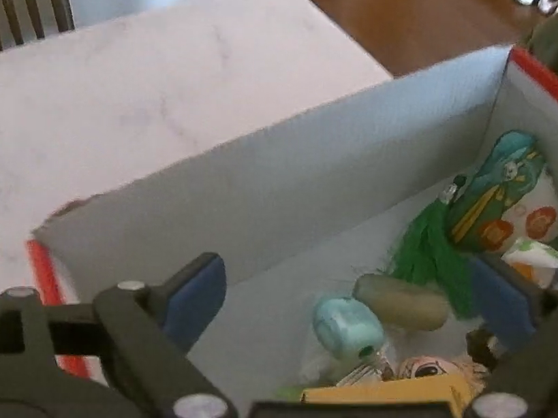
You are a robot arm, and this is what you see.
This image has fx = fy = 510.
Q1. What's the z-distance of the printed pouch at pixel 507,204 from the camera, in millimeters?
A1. 284 millimeters

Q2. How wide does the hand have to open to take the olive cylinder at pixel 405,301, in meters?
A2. 0.025 meters

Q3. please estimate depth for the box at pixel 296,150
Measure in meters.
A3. 0.245 meters

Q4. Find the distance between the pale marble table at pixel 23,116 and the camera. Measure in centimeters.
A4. 36.4 centimeters

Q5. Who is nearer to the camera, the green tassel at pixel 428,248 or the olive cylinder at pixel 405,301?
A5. The olive cylinder

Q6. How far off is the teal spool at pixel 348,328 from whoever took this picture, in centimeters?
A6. 22.1 centimeters

